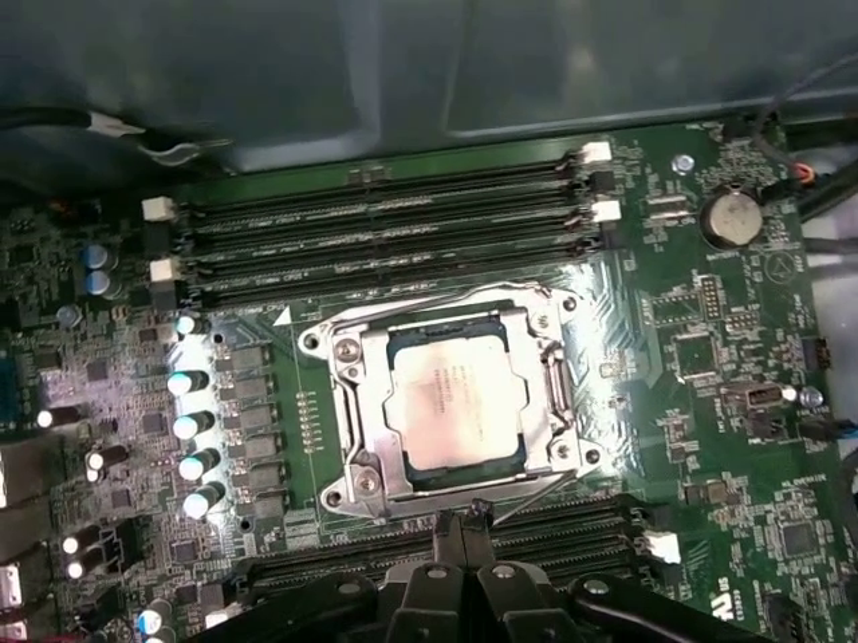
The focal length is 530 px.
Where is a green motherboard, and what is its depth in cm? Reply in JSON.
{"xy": [406, 335], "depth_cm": 18.9}
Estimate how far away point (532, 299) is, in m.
0.19
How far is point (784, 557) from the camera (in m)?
0.20
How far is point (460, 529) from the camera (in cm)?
14.1
